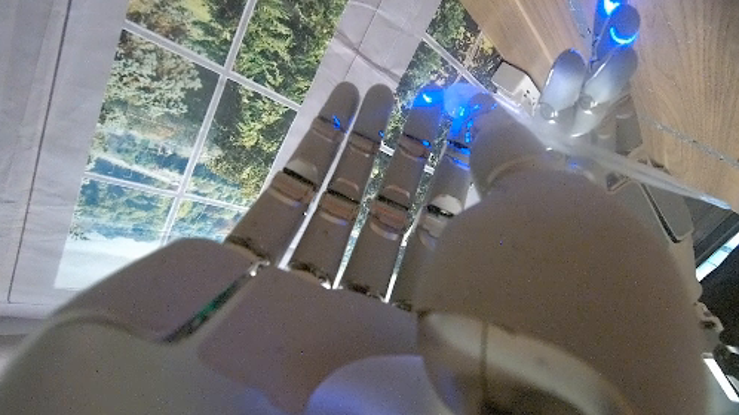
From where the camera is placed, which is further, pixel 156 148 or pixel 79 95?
pixel 156 148

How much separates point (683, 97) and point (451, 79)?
0.39 meters

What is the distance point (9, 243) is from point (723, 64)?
0.81m

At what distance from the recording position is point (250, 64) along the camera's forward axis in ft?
1.56

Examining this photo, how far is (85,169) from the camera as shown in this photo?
45.8 cm

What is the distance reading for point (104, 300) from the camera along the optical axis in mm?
62

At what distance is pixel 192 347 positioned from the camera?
0.06 m

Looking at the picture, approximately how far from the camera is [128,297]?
0.207 ft

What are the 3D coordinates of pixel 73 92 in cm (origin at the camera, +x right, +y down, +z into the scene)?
(-35.1, -12.6, 40.9)

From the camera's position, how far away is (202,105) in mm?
479

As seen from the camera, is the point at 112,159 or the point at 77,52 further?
the point at 112,159

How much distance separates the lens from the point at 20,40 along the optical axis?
1.200 ft

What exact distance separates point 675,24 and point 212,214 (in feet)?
2.04

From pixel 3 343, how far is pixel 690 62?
36.73 inches

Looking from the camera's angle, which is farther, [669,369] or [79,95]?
[79,95]

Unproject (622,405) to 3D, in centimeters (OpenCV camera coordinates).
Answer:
(3.5, 2.5, 4.4)

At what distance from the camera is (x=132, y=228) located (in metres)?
0.53
